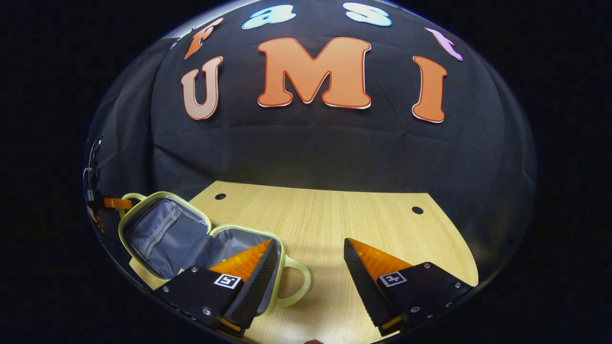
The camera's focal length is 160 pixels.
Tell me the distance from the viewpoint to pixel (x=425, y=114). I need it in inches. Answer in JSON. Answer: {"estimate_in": 15.1}
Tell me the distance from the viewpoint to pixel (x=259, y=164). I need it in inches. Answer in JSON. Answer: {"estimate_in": 24.3}
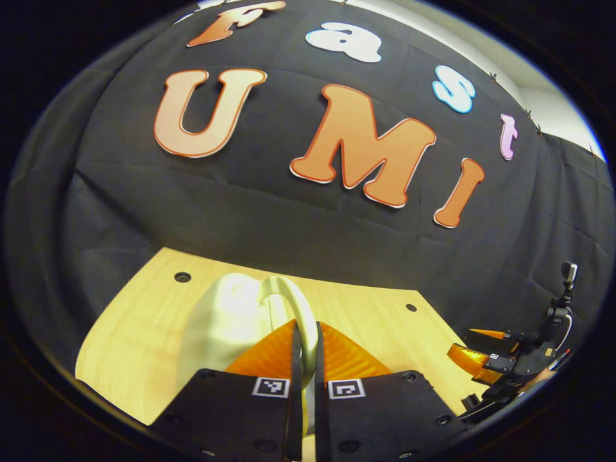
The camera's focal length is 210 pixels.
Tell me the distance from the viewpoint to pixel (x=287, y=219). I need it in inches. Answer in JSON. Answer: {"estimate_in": 26.2}
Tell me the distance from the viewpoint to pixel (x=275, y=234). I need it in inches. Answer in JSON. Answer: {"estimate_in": 27.2}
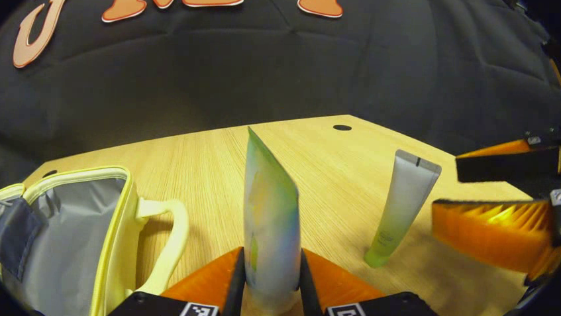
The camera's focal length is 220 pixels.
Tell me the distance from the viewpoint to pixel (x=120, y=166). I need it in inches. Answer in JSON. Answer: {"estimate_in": 9.5}
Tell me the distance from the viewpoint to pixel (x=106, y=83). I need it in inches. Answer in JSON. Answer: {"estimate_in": 16.0}
